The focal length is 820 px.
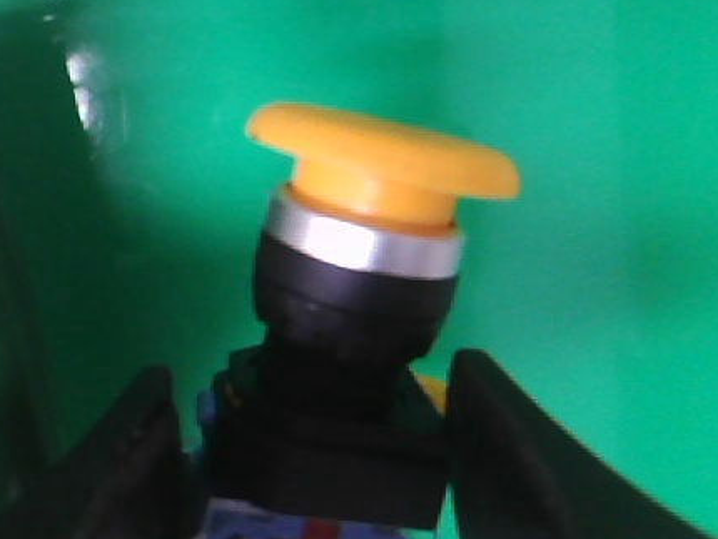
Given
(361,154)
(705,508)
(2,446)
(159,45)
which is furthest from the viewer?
(705,508)

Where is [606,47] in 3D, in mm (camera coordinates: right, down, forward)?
(53, -47, 176)

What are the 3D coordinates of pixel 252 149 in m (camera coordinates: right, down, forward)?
(-0.022, -0.025, 0.168)

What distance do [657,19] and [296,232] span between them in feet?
0.374

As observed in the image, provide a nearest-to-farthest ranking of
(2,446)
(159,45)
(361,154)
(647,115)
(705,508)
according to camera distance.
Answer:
1. (361,154)
2. (2,446)
3. (159,45)
4. (647,115)
5. (705,508)

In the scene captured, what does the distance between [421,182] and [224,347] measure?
87 millimetres

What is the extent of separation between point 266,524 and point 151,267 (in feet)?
0.254

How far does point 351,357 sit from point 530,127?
92 mm

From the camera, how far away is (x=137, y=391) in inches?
4.11

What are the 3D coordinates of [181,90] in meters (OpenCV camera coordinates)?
(-0.036, -0.036, 0.162)

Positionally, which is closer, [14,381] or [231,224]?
[14,381]

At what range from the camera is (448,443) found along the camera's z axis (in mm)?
109

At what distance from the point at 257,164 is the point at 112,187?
0.098 feet

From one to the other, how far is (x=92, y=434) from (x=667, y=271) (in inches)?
5.48

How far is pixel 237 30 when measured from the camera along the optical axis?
0.162 m

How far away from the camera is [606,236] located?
0.608ft

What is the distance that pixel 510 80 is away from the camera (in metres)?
0.174

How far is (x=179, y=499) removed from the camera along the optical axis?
0.114 metres

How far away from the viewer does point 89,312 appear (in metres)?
0.167

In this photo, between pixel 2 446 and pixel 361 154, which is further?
pixel 2 446

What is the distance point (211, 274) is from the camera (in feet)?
0.563

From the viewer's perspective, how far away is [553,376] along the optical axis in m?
0.190

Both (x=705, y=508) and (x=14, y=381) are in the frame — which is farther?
(x=705, y=508)
